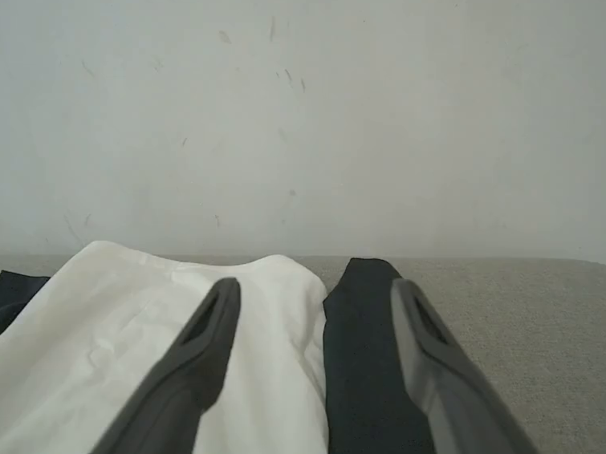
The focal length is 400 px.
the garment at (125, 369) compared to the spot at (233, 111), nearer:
the garment at (125, 369)
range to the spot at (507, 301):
39 cm
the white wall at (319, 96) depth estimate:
53 cm
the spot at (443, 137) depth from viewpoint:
53 cm
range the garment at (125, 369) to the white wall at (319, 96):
39 cm
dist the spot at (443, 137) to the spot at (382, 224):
15 cm
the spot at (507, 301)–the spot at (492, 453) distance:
37 cm
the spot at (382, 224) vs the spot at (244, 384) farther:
the spot at (382, 224)
